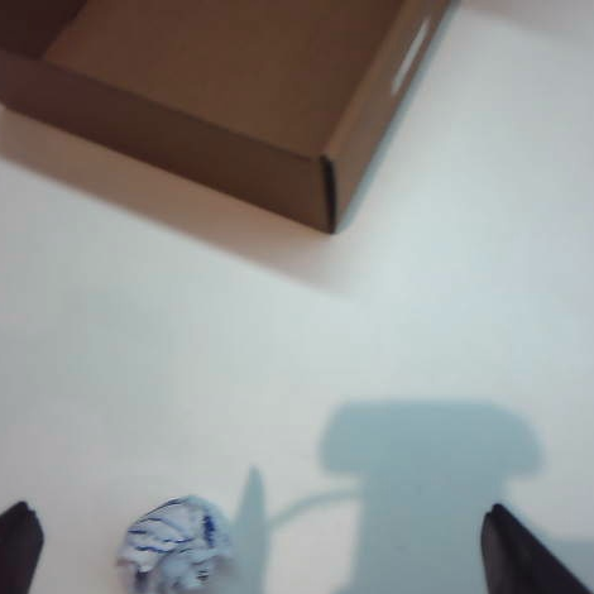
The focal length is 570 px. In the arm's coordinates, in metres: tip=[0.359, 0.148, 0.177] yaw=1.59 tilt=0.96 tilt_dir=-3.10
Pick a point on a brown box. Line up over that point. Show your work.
Brown box: pixel (263, 100)
Going straight down, the gripper lands at: (307, 541)
Offset right in the picture ~ -0.029 m
Offset up in the picture ~ 0.218 m
Picture right, in the arm's axes = (cos(yaw), sin(yaw)) = (cos(1.59), sin(1.59)) = (-0.019, 1.000)
Picture up, in the arm's axes = (-sin(yaw), cos(yaw)) = (-1.000, -0.019)
Move = offset right * picture right + offset up * picture up = -0.029 * (-0.019, 1.000) + 0.218 * (-1.000, -0.019) = (-0.217, -0.033) m
Target = tip + move = (0.359, 0.148) + (-0.217, -0.033) = (0.142, 0.115) m
Length of the move = sqrt((-0.217)**2 + (-0.033)**2) = 0.219 m
Lined up before the move (within 0.02 m)? 0.219 >= 0.02, so no
